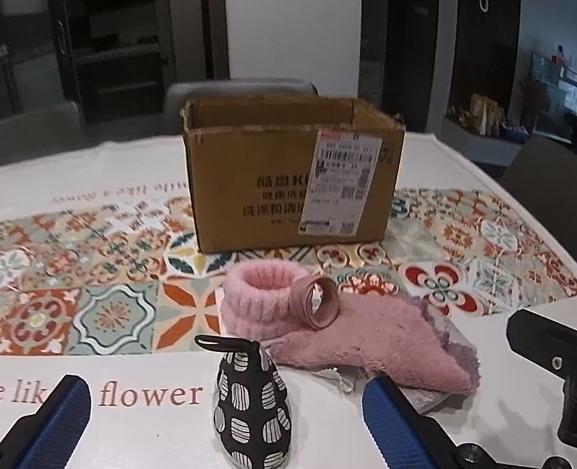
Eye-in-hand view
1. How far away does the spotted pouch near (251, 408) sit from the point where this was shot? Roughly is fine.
~8 inches
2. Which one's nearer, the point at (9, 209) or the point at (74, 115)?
the point at (9, 209)
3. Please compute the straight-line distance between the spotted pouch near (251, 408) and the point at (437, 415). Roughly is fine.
~7 inches
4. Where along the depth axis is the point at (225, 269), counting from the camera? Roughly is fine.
~15 inches
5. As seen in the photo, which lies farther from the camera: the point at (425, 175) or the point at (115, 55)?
the point at (115, 55)
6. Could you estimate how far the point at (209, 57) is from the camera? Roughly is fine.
~57 inches
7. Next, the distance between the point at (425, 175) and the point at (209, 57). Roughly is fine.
~47 inches
